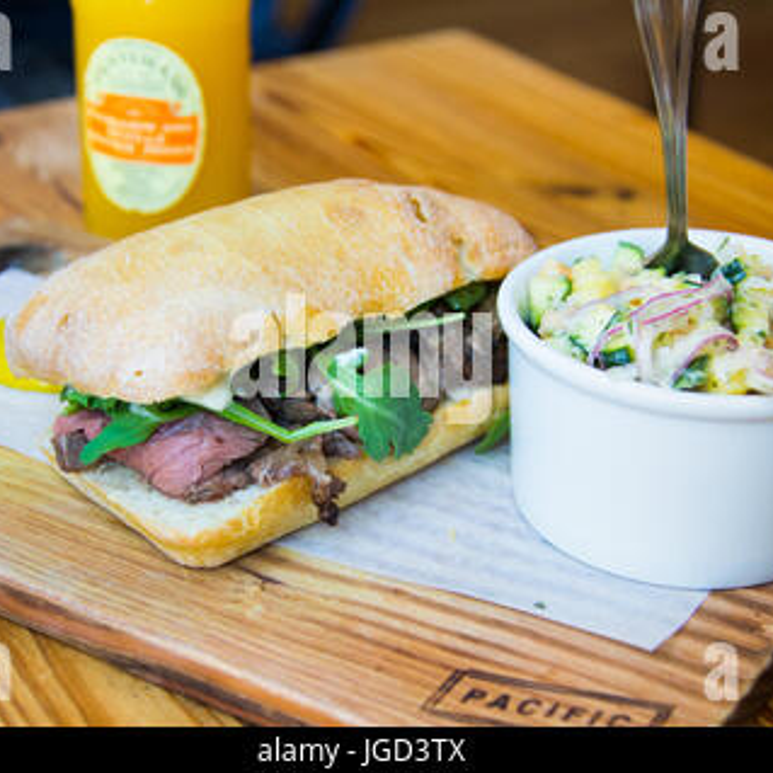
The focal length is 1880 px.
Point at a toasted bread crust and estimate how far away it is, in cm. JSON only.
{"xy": [253, 287], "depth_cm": 51.7}
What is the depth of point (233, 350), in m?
0.507
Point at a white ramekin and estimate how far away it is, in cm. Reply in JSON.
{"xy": [691, 444], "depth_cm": 47.2}
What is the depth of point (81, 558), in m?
0.505
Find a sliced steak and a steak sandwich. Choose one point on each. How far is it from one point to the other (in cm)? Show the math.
Sliced steak: pixel (170, 449), depth ≈ 51.3 cm
Steak sandwich: pixel (272, 359), depth ≈ 52.5 cm
Offset across the image ≈ 3.7 cm
Depth offset = 52.5 - 51.3 = 1.2 cm
Straight-line distance = √(offset across the image² + depth offset²) = √(3.7² + 1.2²) = 3.9 cm
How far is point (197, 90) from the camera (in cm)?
61.8
